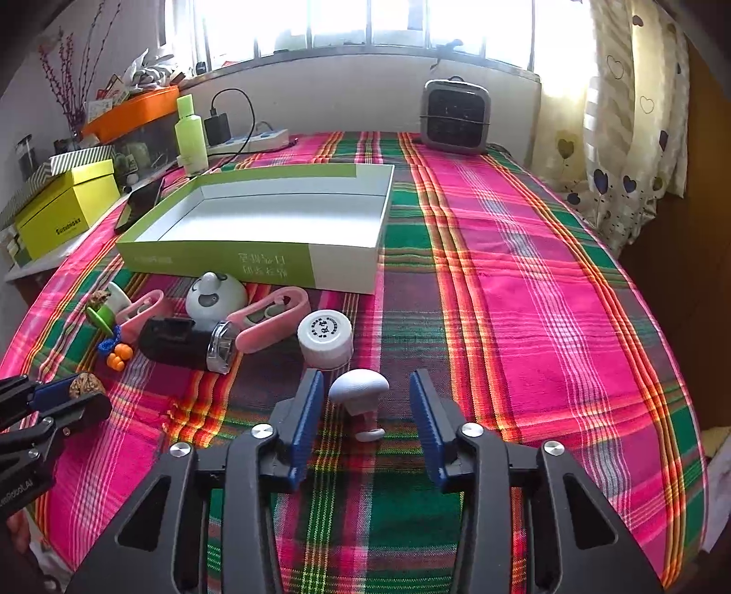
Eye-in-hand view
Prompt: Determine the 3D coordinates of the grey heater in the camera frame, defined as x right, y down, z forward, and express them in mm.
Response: [152, -313, 369]

